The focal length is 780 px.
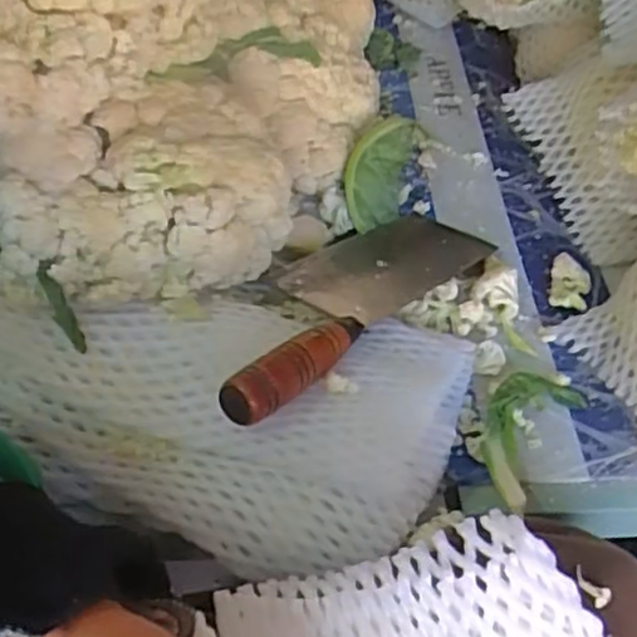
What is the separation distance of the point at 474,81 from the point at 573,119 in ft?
0.548

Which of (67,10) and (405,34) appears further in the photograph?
(405,34)

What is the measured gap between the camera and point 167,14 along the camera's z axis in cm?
43.0

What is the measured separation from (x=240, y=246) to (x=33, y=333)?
12.6cm

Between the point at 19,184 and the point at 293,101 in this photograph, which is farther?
the point at 293,101

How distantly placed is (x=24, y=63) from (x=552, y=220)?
0.428 m

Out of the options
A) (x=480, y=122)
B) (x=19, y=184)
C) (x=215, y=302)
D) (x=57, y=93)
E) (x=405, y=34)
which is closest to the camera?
(x=57, y=93)

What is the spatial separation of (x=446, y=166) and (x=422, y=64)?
158mm

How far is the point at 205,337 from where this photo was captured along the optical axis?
45.1cm

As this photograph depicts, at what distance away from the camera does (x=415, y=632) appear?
299mm

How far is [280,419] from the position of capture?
1.371 ft

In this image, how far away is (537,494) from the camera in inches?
18.37

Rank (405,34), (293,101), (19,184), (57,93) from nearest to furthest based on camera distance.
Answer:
(57,93), (19,184), (293,101), (405,34)

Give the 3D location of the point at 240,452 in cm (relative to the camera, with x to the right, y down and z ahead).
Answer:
(-4.1, 7.1, 41.6)

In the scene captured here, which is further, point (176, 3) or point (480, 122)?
point (480, 122)

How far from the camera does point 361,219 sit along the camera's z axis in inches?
23.50

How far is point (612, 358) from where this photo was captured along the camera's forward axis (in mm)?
518

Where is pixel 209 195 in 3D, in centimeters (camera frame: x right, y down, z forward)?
(-6.1, -6.9, 43.9)

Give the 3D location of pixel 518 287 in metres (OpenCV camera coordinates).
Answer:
(0.147, -0.023, 0.570)

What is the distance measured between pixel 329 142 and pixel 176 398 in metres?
0.256

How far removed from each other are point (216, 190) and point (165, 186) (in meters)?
0.030

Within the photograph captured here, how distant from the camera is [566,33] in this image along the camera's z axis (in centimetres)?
69.4

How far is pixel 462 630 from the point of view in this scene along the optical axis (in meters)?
0.297
